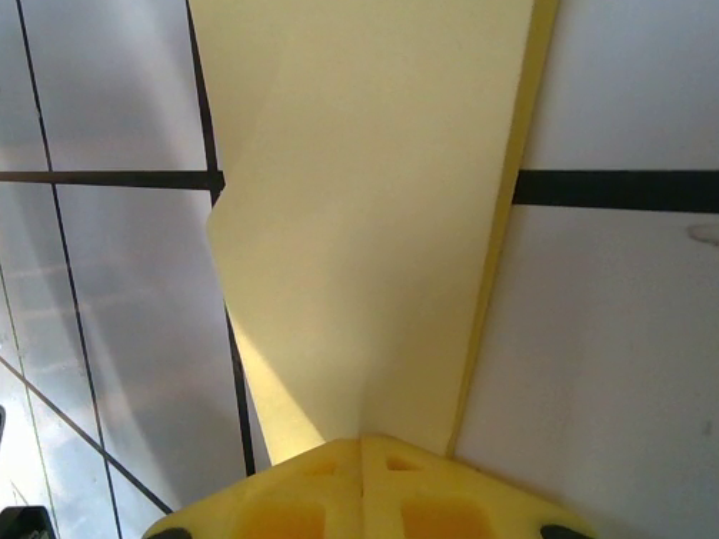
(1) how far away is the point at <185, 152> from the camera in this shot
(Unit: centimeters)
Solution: Roughly 11.7 centimeters.
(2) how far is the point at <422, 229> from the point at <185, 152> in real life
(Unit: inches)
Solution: Roughly 2.6 inches.
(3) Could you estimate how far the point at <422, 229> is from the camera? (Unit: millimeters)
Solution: Roughly 72 millimeters.
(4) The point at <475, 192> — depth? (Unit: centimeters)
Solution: Roughly 6.6 centimeters.
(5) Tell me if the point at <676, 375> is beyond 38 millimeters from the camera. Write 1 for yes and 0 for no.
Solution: 1
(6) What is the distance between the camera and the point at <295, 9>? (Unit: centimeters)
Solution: Roughly 7.8 centimeters.
